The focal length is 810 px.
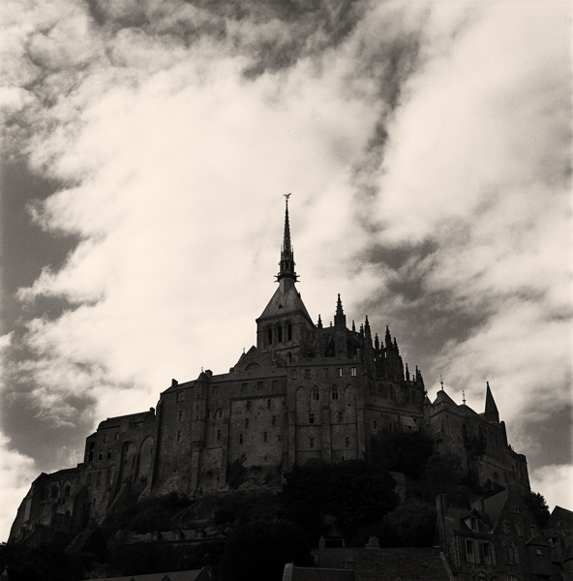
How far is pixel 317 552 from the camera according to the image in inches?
2296

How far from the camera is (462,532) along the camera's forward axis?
51156mm

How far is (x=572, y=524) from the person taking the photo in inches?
2270

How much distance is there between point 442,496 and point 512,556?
570 centimetres

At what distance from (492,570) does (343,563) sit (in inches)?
391

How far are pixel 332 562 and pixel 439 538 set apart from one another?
7.46m

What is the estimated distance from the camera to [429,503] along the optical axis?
245 ft

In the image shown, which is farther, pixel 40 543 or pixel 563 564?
pixel 40 543

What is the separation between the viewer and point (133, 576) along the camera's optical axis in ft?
183

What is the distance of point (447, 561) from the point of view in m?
50.1

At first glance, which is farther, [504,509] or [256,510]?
[256,510]

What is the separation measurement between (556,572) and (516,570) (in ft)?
10.1

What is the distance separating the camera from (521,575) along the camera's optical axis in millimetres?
51562

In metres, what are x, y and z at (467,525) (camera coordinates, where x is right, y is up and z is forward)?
(11.69, -15.12, 52.25)

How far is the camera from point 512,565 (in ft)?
169

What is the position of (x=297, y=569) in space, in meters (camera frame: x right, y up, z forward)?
(0.66, -16.62, 48.28)

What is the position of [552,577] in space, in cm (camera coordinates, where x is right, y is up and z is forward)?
(1710, -1847, 5222)

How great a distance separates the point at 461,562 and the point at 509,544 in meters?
4.17

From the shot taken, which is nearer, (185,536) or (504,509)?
(504,509)

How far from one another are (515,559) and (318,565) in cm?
1306

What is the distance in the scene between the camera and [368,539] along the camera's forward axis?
2525 inches
